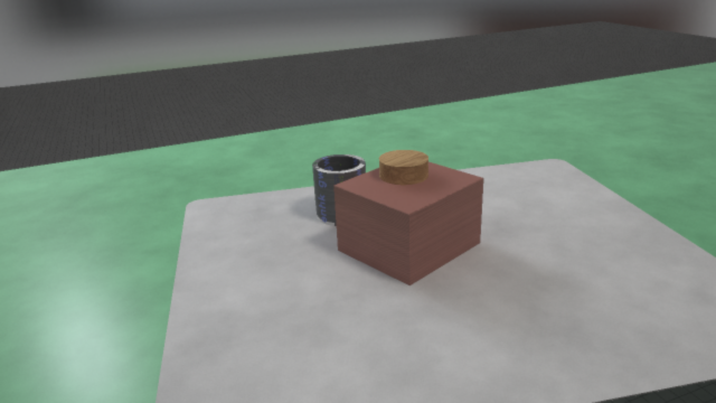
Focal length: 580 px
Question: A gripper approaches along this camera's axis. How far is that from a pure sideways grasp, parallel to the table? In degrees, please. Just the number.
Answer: 24

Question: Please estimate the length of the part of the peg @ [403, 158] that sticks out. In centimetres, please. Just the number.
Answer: 1.5

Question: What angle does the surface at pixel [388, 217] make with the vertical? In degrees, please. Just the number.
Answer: 0

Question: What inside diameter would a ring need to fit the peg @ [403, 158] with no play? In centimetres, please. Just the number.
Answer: 4.0

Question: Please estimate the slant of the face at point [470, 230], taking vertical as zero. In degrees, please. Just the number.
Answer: 0

